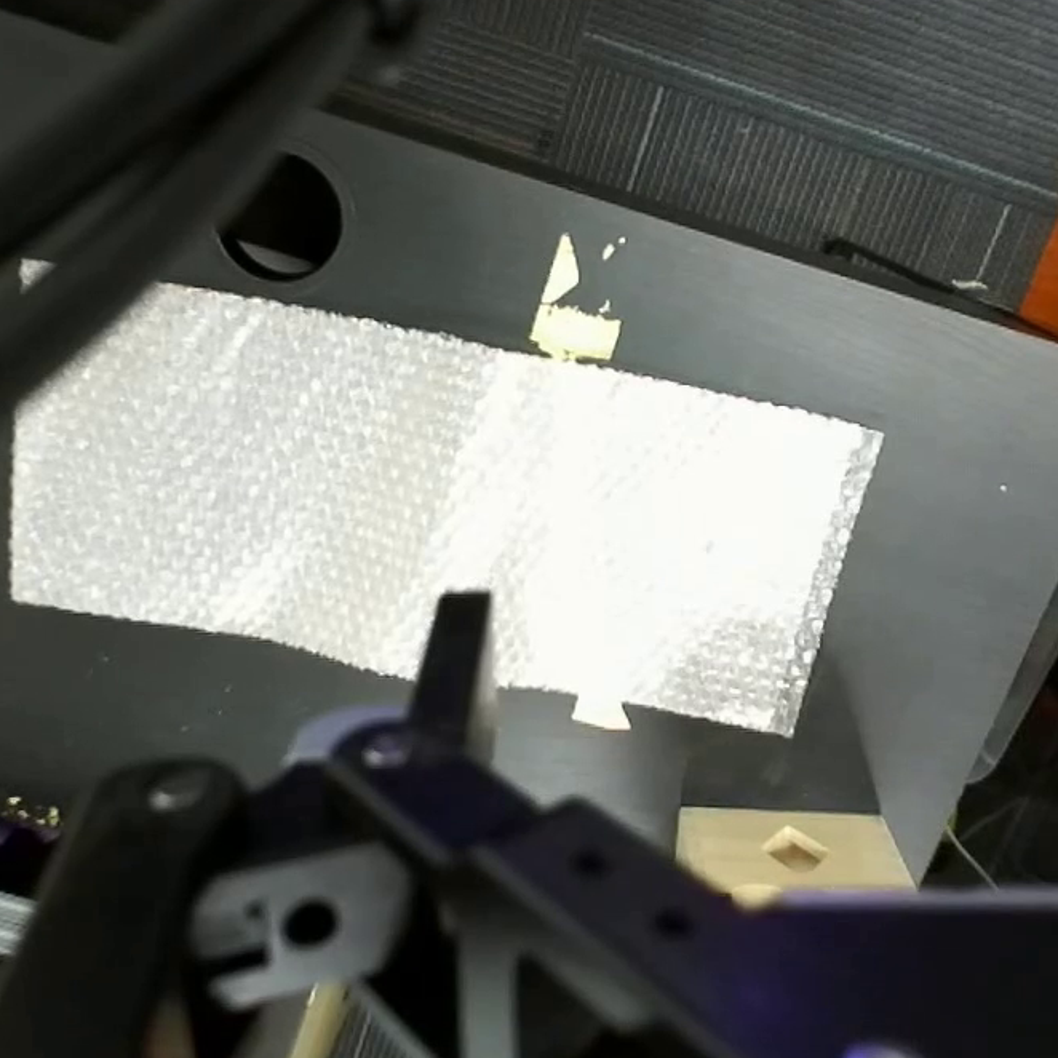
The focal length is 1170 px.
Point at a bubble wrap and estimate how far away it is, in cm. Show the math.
Position in the image: (298, 465)
Edge pixels: (17, 426), (831, 587)
Apparent span = √((831 − 17)² + (587 − 426)²) = 830 px
Actual span ≈ 51.3 cm
Depth = focal length × actual span ÷ apparent span = 1170 × 51.3 ÷ 830 = 72.3 cm
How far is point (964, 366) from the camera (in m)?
0.725
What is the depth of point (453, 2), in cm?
139.4
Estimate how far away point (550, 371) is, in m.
0.703
